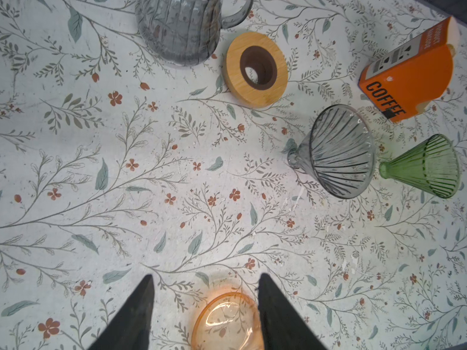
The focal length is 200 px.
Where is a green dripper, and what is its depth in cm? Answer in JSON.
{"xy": [434, 175], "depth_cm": 33.4}
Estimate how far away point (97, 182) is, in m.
0.238
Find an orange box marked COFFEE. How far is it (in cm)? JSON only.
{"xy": [406, 79], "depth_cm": 33.0}
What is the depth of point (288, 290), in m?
0.309
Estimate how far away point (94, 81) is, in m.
0.243
